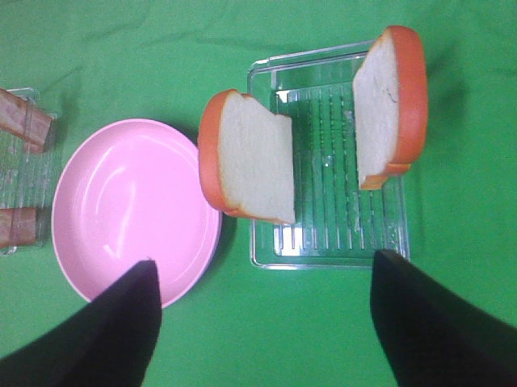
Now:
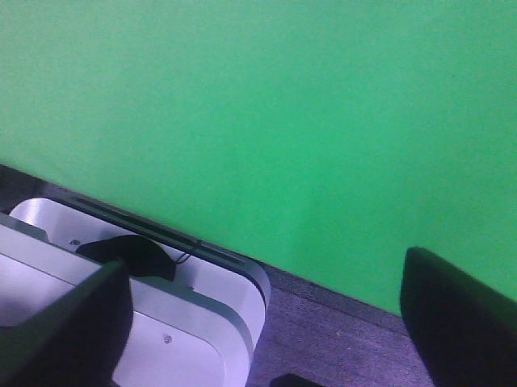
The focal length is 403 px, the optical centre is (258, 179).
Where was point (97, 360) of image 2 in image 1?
on the gripper
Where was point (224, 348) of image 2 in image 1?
out of view
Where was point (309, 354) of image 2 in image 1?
out of view
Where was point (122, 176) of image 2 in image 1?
out of view
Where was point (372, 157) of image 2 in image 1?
out of view
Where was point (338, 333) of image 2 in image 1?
out of view
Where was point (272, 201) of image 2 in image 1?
out of view
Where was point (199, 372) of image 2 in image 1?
out of view
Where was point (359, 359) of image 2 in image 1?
out of view
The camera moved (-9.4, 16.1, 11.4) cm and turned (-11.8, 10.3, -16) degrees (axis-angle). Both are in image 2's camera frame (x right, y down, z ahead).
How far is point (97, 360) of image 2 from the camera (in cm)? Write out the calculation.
In image 1: it moves with the camera, so can't triangulate
Estimated depth ≈ 9.7 cm
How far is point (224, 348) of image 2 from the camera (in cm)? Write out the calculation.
In image 1: out of view, so can't triangulate
Estimated depth ≈ 49.6 cm
